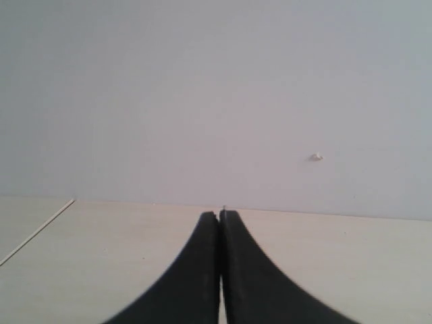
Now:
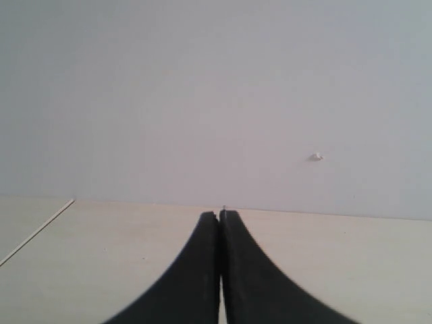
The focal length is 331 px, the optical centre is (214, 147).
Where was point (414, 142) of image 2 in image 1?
[414, 142]
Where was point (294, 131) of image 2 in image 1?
[294, 131]
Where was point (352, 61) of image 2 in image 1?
[352, 62]
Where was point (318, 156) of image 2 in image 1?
[318, 156]
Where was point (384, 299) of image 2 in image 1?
[383, 299]
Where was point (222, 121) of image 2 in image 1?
[222, 121]
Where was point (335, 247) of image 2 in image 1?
[334, 247]
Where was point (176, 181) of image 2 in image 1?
[176, 181]
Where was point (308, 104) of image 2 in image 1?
[308, 105]
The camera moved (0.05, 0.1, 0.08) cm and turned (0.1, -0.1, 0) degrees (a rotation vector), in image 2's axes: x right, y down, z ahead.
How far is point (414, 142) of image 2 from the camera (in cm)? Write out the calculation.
Same point in image 1: (414, 142)
Lens distortion: small
With the camera's turn undone = (414, 142) rotated by (-0.1, 0.1, 0) degrees = (415, 143)
Shift in x = 415 - 414 = 1 px, too small to triangulate
Depth by eye ~ 63.5 cm
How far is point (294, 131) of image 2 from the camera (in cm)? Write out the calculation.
Same point in image 1: (294, 131)
Lens distortion: small
With the camera's turn undone = (294, 131) rotated by (-0.1, 0.1, 0) degrees = (295, 132)
Shift in x = 295 - 294 = 1 px, too small to triangulate
Depth by eye ~ 65.1 cm
